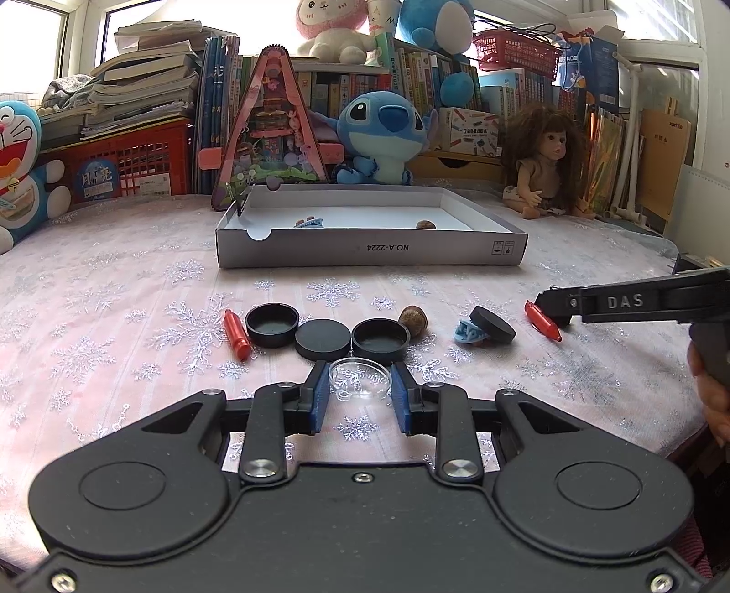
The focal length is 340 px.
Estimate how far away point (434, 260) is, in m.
0.312
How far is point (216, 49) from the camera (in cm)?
43.5
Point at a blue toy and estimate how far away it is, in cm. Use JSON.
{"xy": [469, 335], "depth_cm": 20.3}
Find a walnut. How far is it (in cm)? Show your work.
Pixel: (412, 317)
Opposite edges: (404, 308), (423, 332)
Size in the image = √((423 − 404)² + (332 − 308)²) = 31 px
Real size ≈ 1.9 cm
Depth = focal length × real size / size in the image = 340 × 1.9 / 31 = 20.8 cm
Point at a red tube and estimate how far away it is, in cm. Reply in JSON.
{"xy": [237, 335], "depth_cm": 18.8}
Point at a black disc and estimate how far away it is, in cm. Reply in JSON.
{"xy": [492, 323], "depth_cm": 19.9}
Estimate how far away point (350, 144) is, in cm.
50.2
